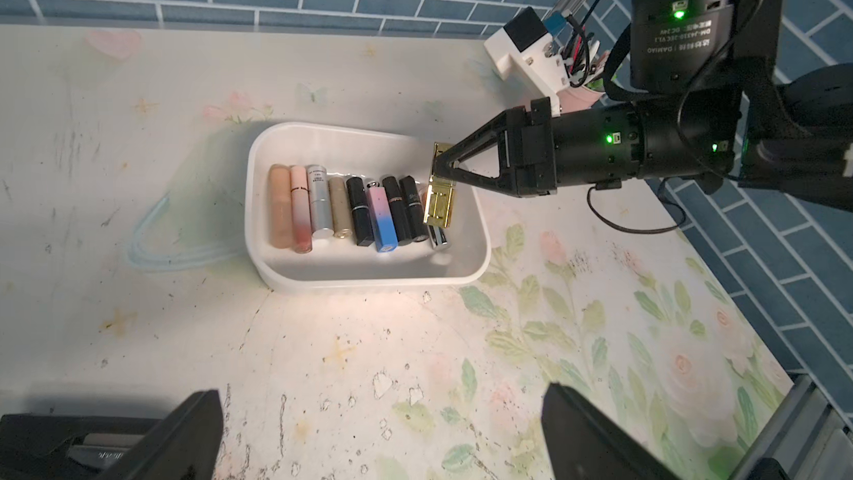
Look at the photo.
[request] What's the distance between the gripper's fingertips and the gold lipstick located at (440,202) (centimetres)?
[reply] 24.9 centimeters.
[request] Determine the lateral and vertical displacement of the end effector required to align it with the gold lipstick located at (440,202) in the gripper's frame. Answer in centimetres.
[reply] 5.7 centimeters right; 6.6 centimeters down.
